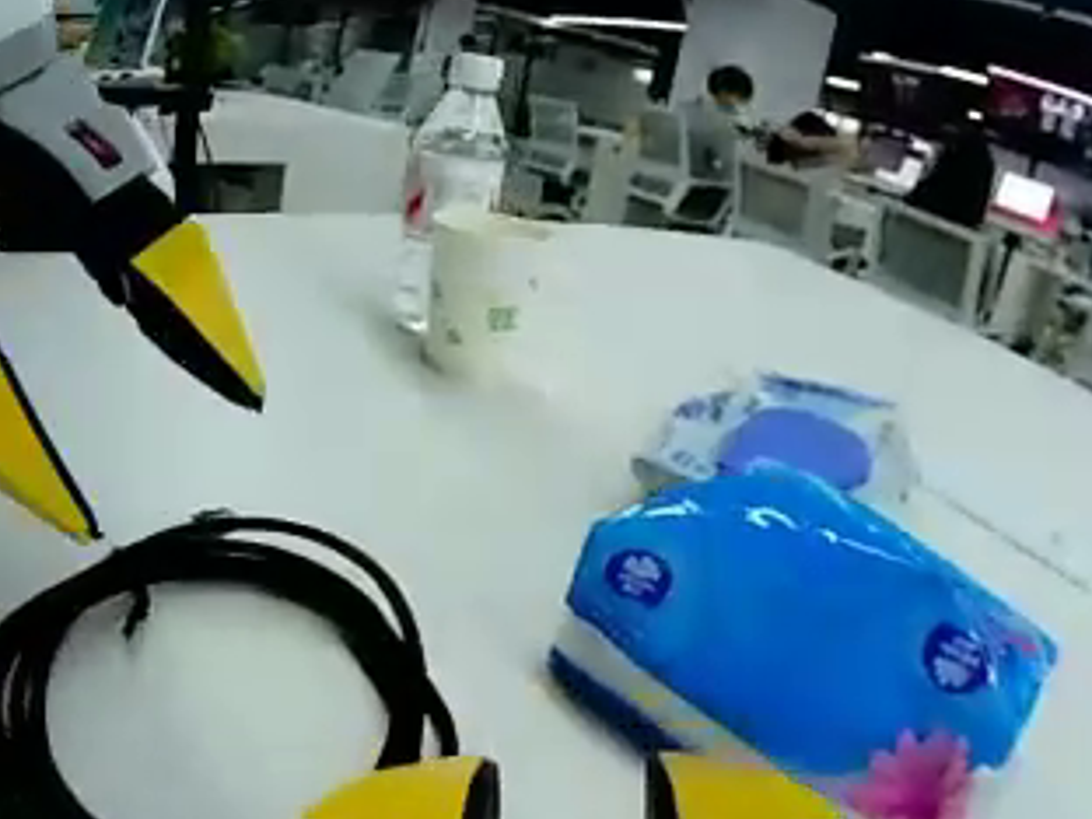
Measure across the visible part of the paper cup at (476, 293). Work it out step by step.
Actual size ≈ 5.7 cm
Opposite edges: (431, 284), (534, 305)
Apparent size = √((534 − 431)² + (305 − 284)²) = 105 px
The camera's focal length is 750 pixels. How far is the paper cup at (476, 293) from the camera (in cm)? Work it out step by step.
Distance from the camera = focal length × actual size / apparent size = 750 × 5.7 / 105 = 40.7 cm
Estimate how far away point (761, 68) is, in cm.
472.8
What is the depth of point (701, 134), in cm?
376.4
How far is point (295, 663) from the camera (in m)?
0.20
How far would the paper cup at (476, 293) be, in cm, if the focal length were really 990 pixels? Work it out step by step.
Distance from the camera = focal length × actual size / apparent size = 990 × 5.7 / 105 = 53.7 cm
